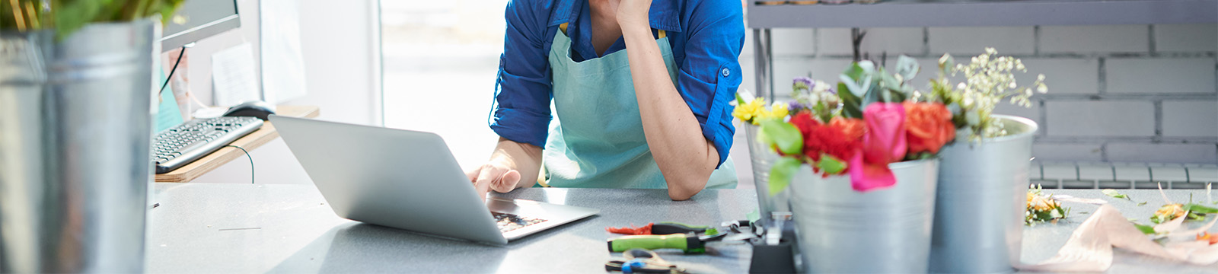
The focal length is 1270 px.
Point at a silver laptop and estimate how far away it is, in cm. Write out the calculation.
Position in the image: (409, 184)
Endpoints: (271, 121), (594, 213)
Apparent size = sqrt((594 - 271)**2 + (213 - 121)**2) = 336 px
True size ~ 43.3 cm
Depth = focal length * true size / apparent size = 1270 * 43.3 / 336 = 163.7 cm
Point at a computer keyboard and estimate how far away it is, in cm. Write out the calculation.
Position in the image: (198, 140)
Endpoints: (152, 156), (261, 119)
Apparent size = sqrt((261 - 152)**2 + (156 - 119)**2) = 115 px
True size ~ 20.9 cm
Depth = focal length * true size / apparent size = 1270 * 20.9 / 115 = 230.8 cm
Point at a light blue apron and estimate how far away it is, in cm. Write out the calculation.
Position in the image: (603, 125)
Endpoints: (550, 50), (655, 186)
Apparent size = sqrt((655 - 550)**2 + (186 - 50)**2) = 172 px
True size ~ 30.8 cm
Depth = focal length * true size / apparent size = 1270 * 30.8 / 172 = 227.4 cm
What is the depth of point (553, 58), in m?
2.240
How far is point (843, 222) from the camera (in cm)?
139.5
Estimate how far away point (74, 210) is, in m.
1.266
